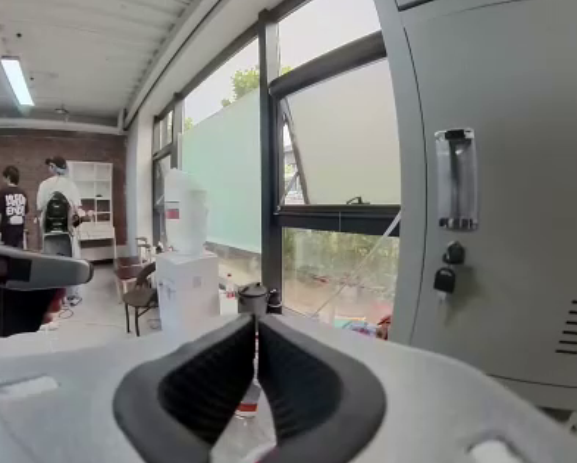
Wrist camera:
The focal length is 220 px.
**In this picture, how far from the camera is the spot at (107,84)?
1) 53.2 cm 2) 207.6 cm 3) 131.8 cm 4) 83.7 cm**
2

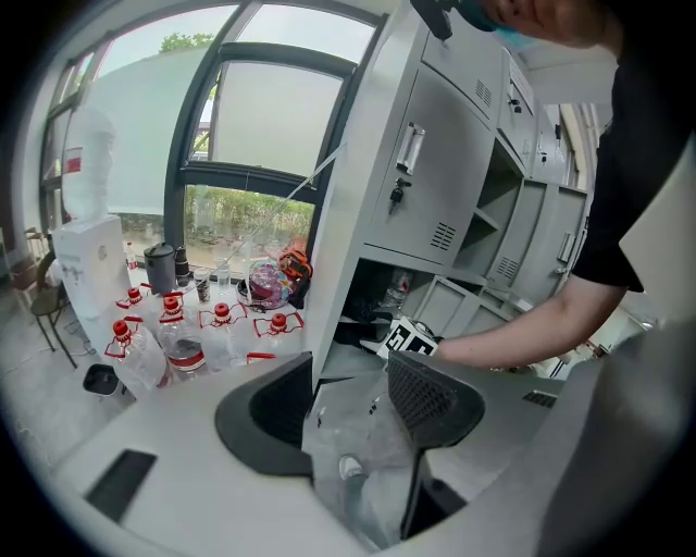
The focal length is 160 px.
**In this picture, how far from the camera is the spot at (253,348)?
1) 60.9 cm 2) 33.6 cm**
1

